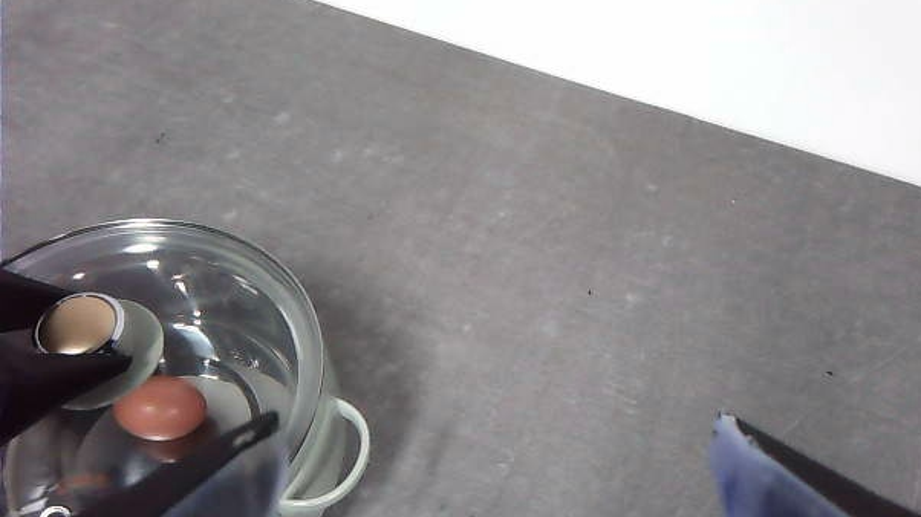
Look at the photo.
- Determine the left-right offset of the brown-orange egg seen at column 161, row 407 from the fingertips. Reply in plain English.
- Should be 21.8 cm left.
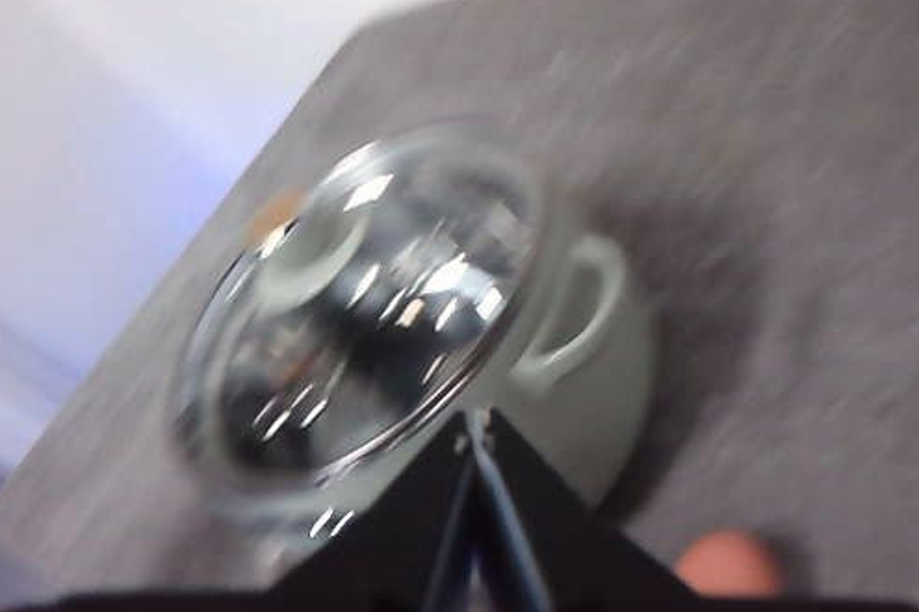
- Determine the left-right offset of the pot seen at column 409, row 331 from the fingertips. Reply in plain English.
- Should be 4.0 cm left.
